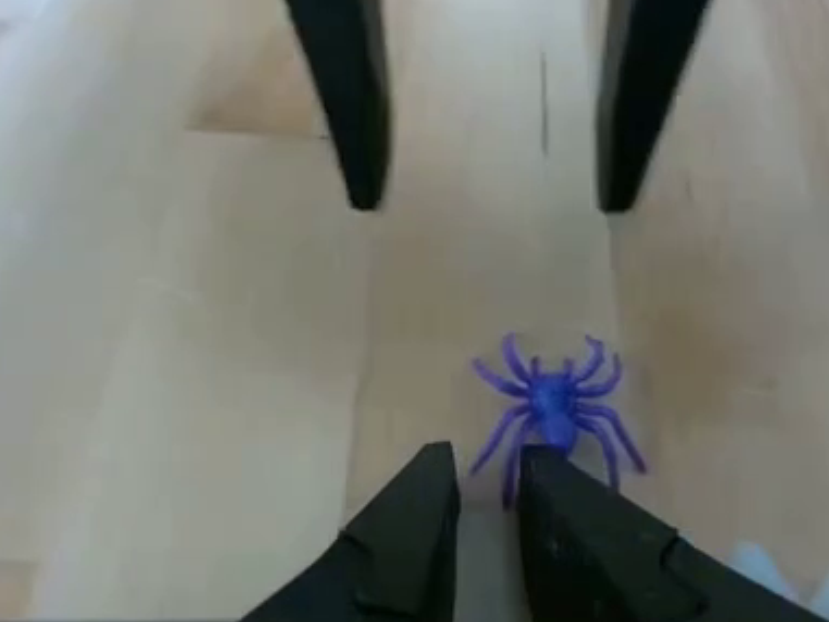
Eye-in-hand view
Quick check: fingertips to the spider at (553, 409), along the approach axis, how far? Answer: 0.4in
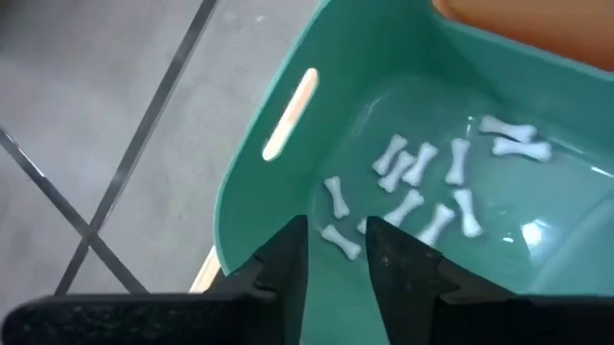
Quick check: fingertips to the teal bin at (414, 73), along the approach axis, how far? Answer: 3.5in
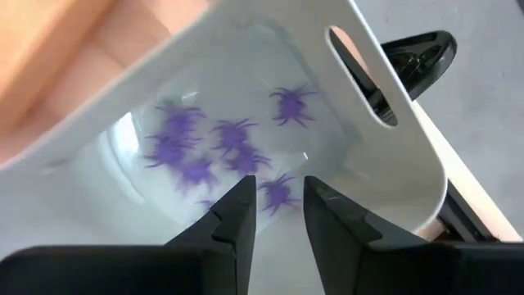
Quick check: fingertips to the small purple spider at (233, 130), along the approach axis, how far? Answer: 3.0in
